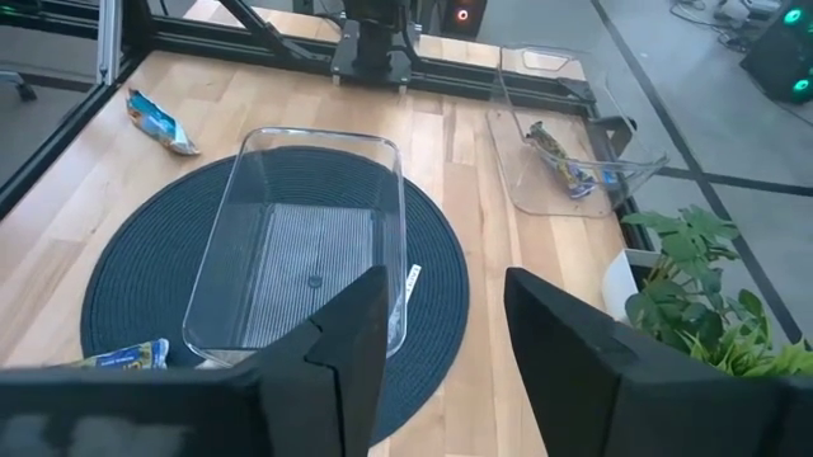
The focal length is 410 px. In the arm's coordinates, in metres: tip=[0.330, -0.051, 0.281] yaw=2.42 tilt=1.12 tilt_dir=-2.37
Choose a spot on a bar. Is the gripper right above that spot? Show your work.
Bar: at (558, 160)
Spot straight below the gripper: below the image
Offset right in the image ≈ 0.195 m
Offset up in the image ≈ 0.321 m
Image right, in the arm's axes = (cos(yaw), sin(yaw)) = (cos(2.42), sin(2.42)) = (-0.751, 0.661)
Image up, in the arm's axes = (-sin(yaw), cos(yaw)) = (-0.661, -0.751)
Move = offset right * image right + offset up * image up = 0.195 * (-0.751, 0.661) + 0.321 * (-0.661, -0.751) = (-0.359, -0.112) m
New position = tip + move = (0.330, -0.051) + (-0.359, -0.112) = (-0.029, -0.163) m
Length of the move = sqrt((-0.359)^2 + (-0.112)^2) = 0.376 m
Lined up (within 0.02 m)? 0.376 >= 0.02, so no
